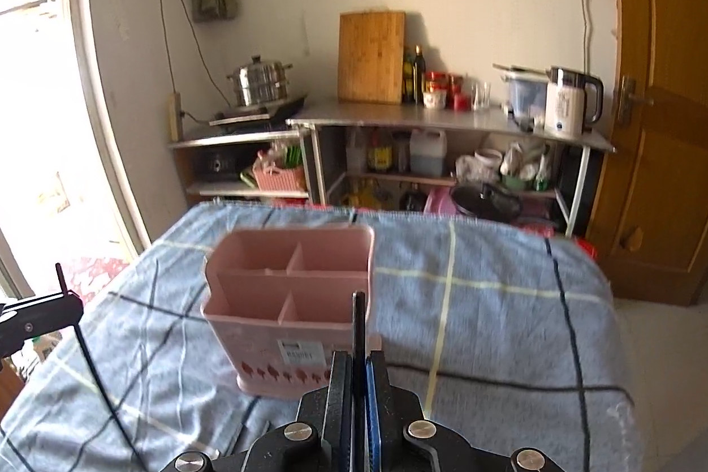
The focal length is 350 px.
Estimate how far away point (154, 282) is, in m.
0.503
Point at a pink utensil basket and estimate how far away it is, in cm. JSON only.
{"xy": [283, 286], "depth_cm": 30.2}
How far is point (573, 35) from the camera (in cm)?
100.9
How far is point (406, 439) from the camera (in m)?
0.077
